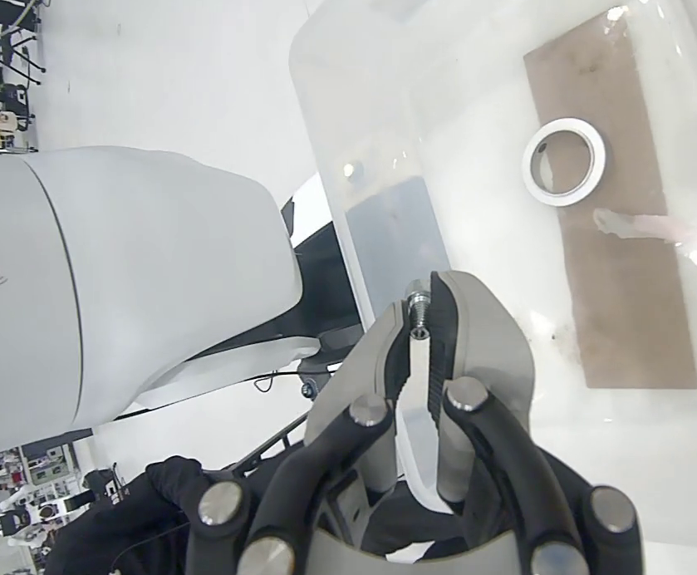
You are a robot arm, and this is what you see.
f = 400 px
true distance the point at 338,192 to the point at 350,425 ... 19 centimeters
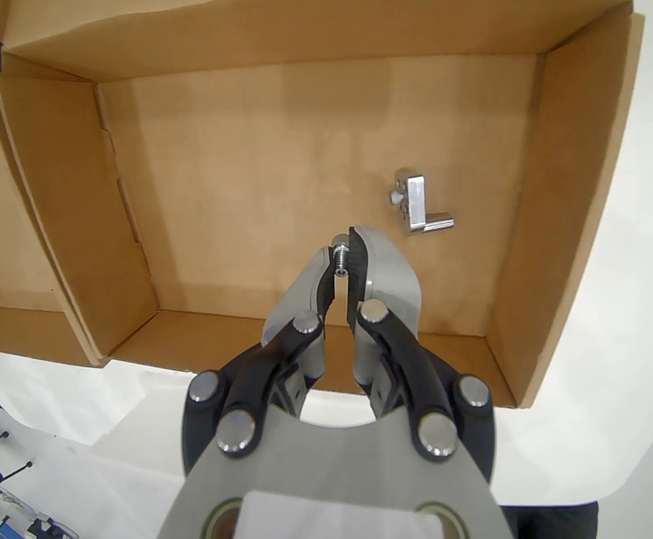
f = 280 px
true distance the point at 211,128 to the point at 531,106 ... 20 centimeters
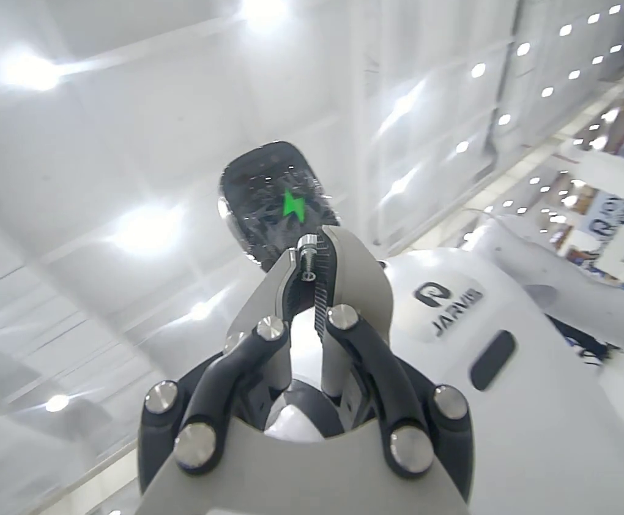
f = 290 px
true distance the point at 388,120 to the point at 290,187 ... 443 centimeters
